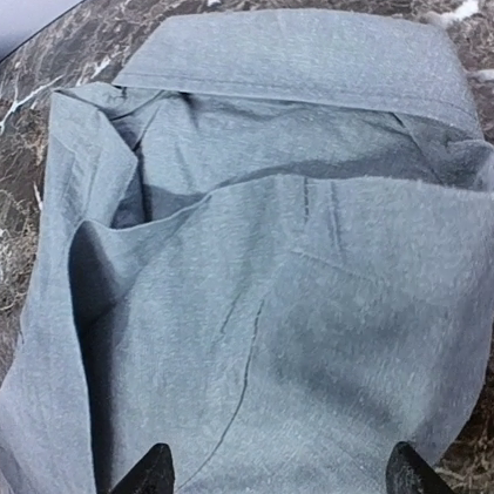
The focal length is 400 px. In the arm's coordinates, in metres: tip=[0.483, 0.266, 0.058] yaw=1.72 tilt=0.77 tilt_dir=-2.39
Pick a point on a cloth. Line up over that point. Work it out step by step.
Cloth: pixel (262, 297)
Spot straight below the gripper: (328, 435)
Offset right in the image: about -0.021 m
Offset up in the image: about 0.046 m
Image right, in the arm's axes = (cos(yaw), sin(yaw)) = (cos(1.72), sin(1.72)) = (-0.149, 0.989)
Image up, in the arm's axes = (-sin(yaw), cos(yaw)) = (-0.989, -0.149)
Move = offset right * image right + offset up * image up = -0.021 * (-0.149, 0.989) + 0.046 * (-0.989, -0.149) = (-0.042, -0.028) m
Goal = tip + move = (0.483, 0.266) + (-0.042, -0.028) = (0.441, 0.238) m
Distance to move = sqrt((-0.042)^2 + (-0.028)^2) = 0.050 m
Lined up before the move (within 0.02 m)? 0.050 >= 0.02, so no
